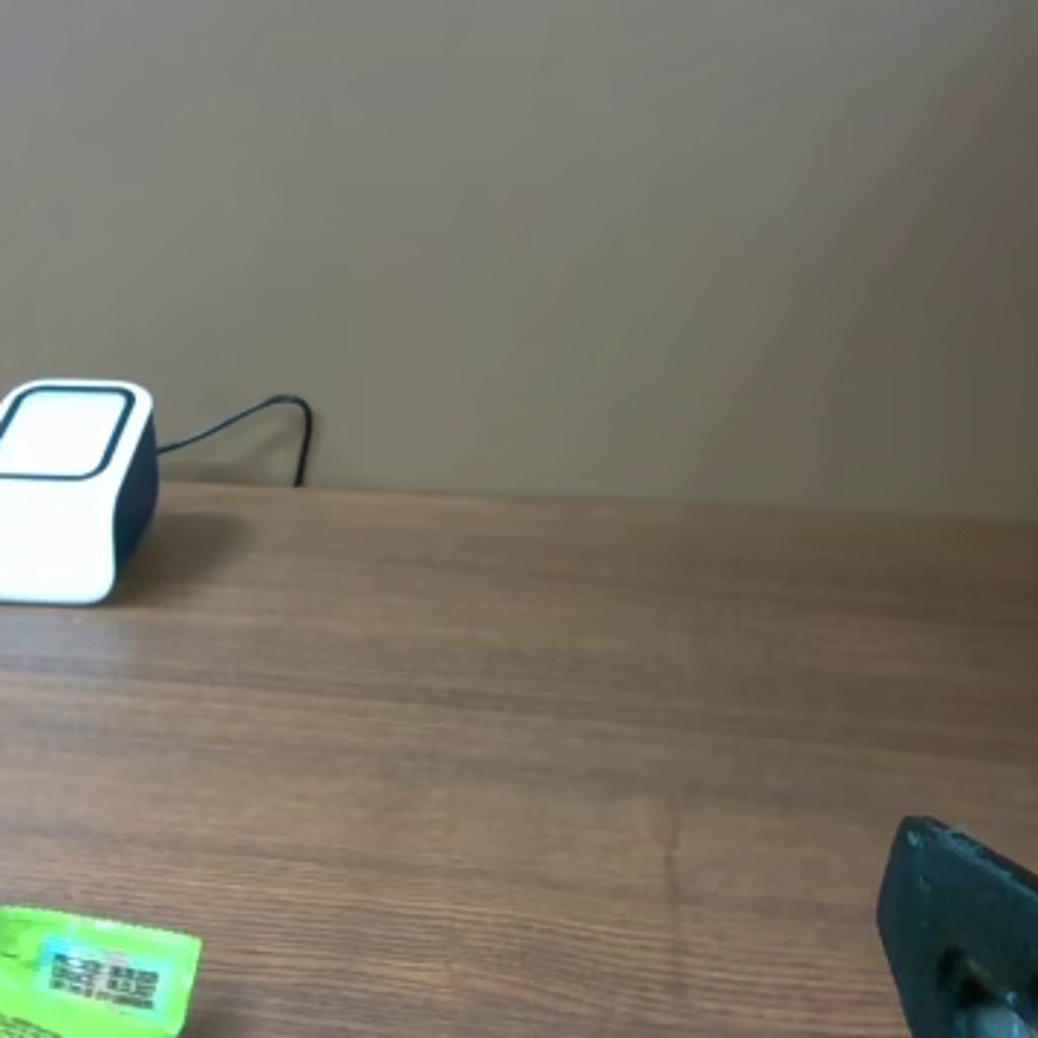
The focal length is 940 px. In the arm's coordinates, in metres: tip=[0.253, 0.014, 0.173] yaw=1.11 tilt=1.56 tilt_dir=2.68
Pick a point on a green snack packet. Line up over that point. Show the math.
Green snack packet: pixel (73, 976)
Where the gripper would land: below the picture
Offset right in the picture ≈ -0.099 m
Offset up in the picture ≈ 0.113 m
Picture right, in the arm's axes = (cos(yaw), sin(yaw)) = (cos(1.11), sin(1.11)) = (0.445, 0.896)
Picture up, in the arm's axes = (-sin(yaw), cos(yaw)) = (-0.896, 0.445)
Move = offset right × picture right + offset up × picture up = -0.099 × (0.445, 0.896) + 0.113 × (-0.896, 0.445) = (-0.145, -0.038) m
New position = tip + move = (0.253, 0.014) + (-0.145, -0.038) = (0.108, -0.024) m
Distance to move = √((-0.145)² + (-0.038)²) = 0.150 m
Lined up already (within 0.02 m)? 0.150 ≥ 0.02, so no
